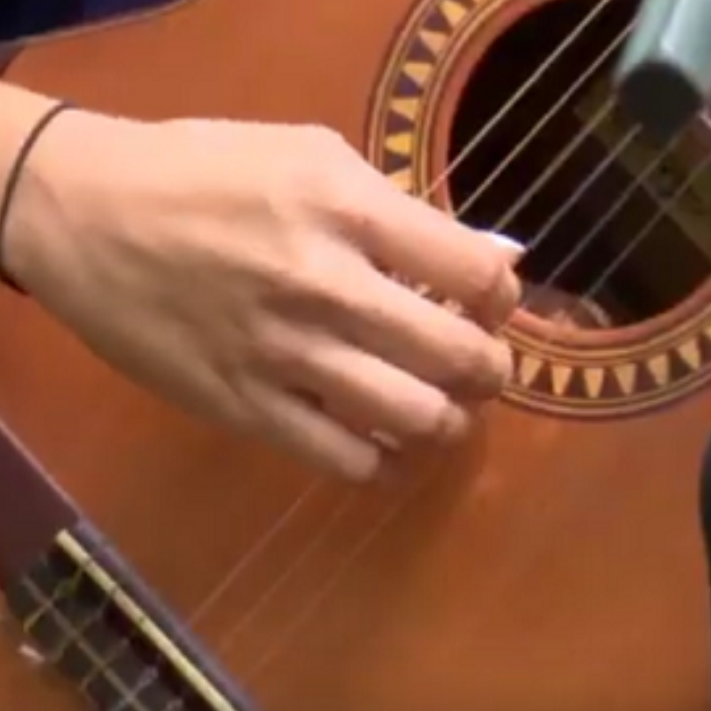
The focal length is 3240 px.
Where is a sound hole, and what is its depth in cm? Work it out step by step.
Position in the image: (591, 172)
Opposite edges: (501, 38), (675, 304)
Span in pixels = sqrt((675 - 501)^2 + (304 - 38)^2) = 318 px
Physical span: about 9.6 cm
Distance from the camera = focal length * physical span / span in pixels = 3240 * 9.6 / 318 = 97.8 cm
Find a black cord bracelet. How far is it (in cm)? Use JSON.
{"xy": [14, 188], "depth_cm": 88.8}
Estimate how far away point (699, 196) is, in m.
0.980
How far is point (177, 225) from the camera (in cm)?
86.9
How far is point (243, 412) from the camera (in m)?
0.880
